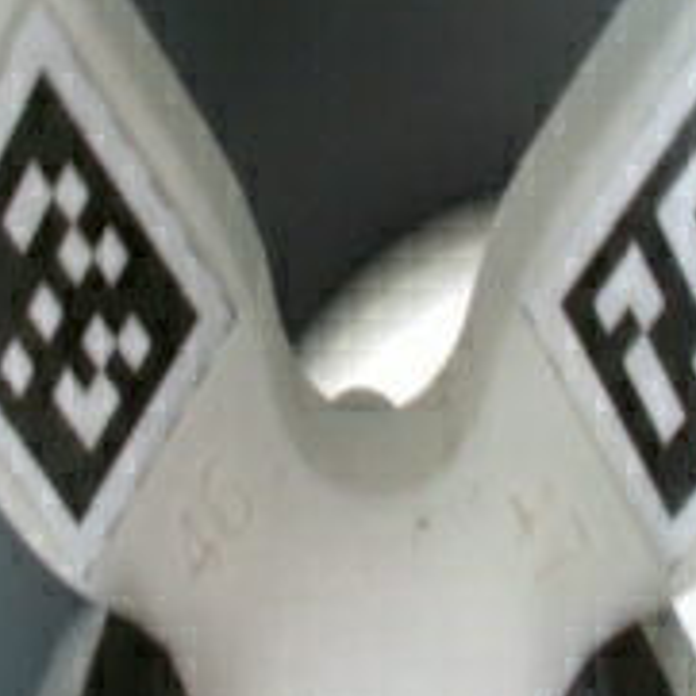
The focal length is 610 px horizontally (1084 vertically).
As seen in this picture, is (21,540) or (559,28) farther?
(21,540)

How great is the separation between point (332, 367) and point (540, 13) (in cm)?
8.0

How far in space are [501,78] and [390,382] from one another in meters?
0.059

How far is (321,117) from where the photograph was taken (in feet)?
0.548

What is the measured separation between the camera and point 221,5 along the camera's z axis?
15.8 cm

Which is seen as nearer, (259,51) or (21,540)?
(259,51)

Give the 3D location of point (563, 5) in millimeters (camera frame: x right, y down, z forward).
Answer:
(58, -52, 166)

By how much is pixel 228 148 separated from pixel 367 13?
43 mm

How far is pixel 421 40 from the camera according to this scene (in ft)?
0.538

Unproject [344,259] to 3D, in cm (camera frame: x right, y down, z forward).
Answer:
(-0.1, -1.5, 17.8)

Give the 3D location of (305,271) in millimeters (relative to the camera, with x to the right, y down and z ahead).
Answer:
(-13, -13, 178)

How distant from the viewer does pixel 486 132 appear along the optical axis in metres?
0.172

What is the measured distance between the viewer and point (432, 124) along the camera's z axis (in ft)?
0.559

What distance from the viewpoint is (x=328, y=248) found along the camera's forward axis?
0.177 meters

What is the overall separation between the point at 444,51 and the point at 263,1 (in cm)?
4.9

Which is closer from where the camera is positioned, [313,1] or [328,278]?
[313,1]

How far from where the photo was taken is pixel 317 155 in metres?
0.170

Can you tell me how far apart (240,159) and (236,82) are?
0.012 m

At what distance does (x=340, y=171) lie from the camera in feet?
0.563

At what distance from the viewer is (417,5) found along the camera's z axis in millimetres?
162

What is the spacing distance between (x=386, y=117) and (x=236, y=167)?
0.043 metres
